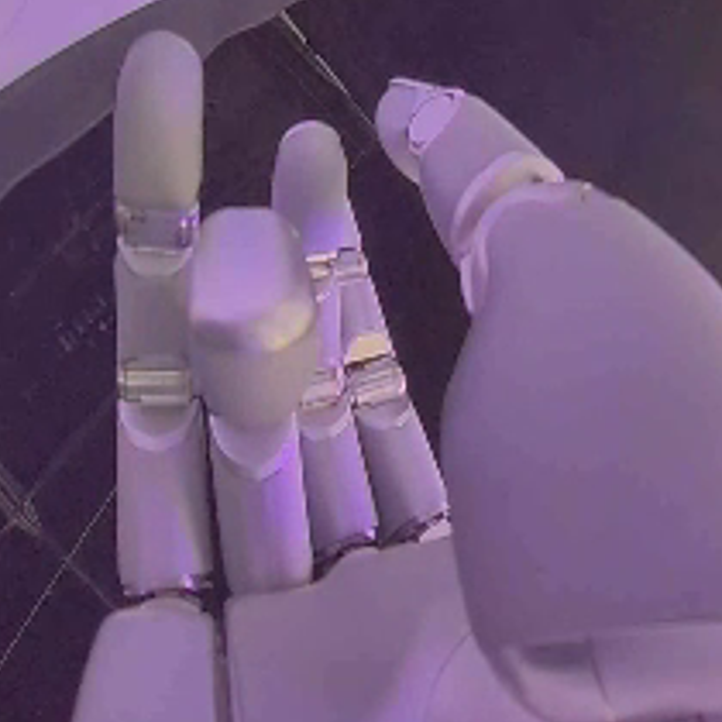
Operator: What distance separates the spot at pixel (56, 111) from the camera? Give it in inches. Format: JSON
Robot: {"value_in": 8.7}
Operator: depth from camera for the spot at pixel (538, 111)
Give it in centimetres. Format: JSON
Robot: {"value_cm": 89.2}
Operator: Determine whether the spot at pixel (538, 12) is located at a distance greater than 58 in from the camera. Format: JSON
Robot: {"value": false}
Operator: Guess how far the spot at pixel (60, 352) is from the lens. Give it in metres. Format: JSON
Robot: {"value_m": 0.647}
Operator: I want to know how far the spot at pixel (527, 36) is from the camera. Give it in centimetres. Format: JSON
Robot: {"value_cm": 84.1}
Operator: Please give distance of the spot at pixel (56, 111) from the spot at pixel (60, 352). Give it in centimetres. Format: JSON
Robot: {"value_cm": 52.3}
